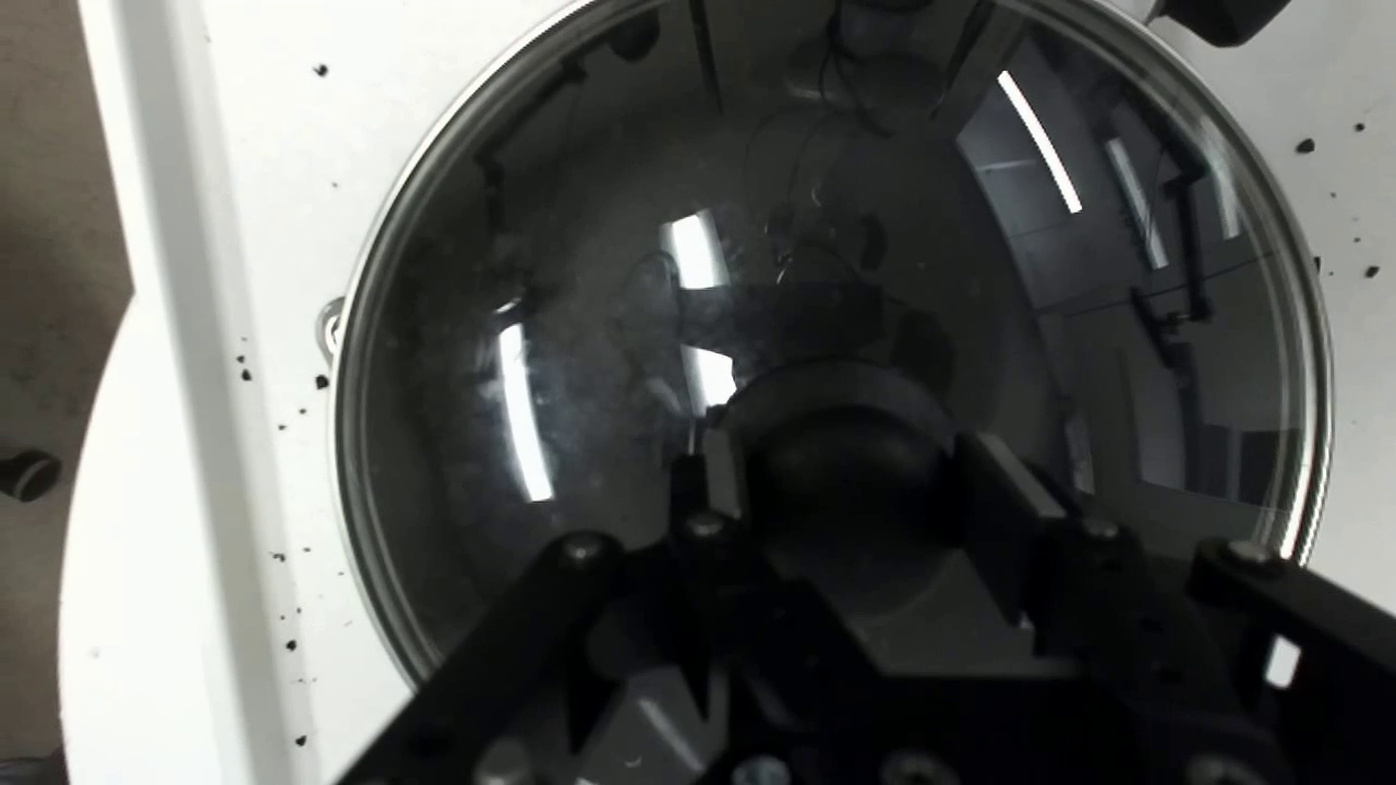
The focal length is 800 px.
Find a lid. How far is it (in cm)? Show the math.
Location: (938, 189)
Edge pixels: (338, 364), (1295, 230)
Size in pixels = sqrt((1295 - 338)**2 + (364 - 230)**2) = 966 px
Physical size ~ 23.9 cm
Depth = focal length * physical size / size in pixels = 800 * 23.9 / 966 = 19.8 cm
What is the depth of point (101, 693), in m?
0.373
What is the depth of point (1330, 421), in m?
0.201
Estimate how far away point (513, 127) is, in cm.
19.9
